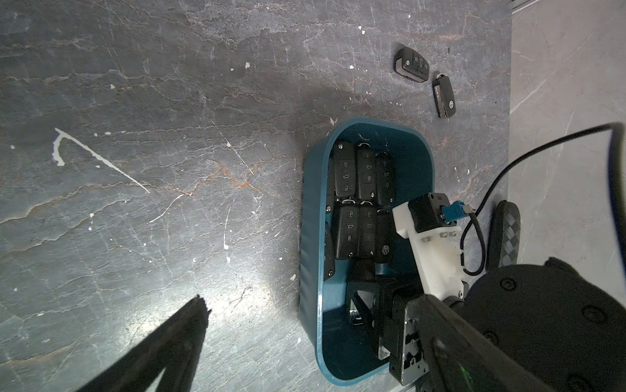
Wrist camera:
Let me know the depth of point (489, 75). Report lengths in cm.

47.6 cm or so.

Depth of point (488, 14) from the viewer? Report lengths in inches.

It's roughly 18.5 in from the lens.

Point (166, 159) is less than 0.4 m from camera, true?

Yep.

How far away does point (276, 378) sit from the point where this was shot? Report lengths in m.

Approximately 0.246 m.

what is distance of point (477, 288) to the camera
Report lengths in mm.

It's 126 mm away.

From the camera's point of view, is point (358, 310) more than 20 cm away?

Yep.

